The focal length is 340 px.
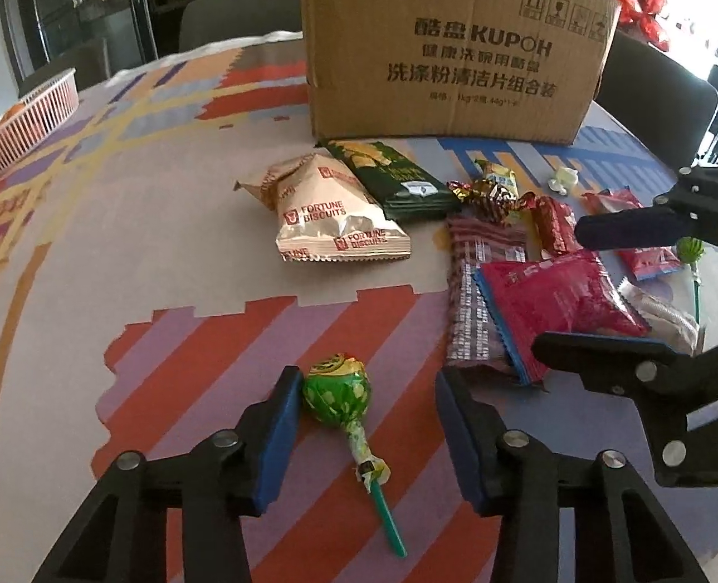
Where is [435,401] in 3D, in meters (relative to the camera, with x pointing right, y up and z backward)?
(0.029, -0.043, -0.125)

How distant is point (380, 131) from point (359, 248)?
4.91 inches

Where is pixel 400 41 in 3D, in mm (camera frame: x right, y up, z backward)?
(25, 155, -170)

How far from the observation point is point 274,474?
0.075 m

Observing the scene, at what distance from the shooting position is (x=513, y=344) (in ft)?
0.413

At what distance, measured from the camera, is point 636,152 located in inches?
10.41

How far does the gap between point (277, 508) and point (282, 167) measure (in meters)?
0.148

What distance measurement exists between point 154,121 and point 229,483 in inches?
14.27

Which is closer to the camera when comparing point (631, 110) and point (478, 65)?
point (478, 65)

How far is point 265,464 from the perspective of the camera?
2.83 inches

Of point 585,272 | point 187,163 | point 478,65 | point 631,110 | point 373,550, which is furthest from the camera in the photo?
point 631,110

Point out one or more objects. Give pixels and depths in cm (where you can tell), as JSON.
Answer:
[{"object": "green lollipop", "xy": [338, 391], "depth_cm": 10.6}, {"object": "red packet", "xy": [645, 254]}, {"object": "dark green packet", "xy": [396, 172], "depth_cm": 17.7}, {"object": "cardboard box", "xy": [453, 58], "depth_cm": 18.0}, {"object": "pink basket", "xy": [29, 116]}]

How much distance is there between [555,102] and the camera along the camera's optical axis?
20.7cm

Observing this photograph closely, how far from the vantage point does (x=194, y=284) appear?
158 mm

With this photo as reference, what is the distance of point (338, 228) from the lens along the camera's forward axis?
0.477ft

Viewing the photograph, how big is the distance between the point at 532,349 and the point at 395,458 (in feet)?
0.210

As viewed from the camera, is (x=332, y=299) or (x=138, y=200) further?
(x=138, y=200)

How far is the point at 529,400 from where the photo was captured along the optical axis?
0.405 feet
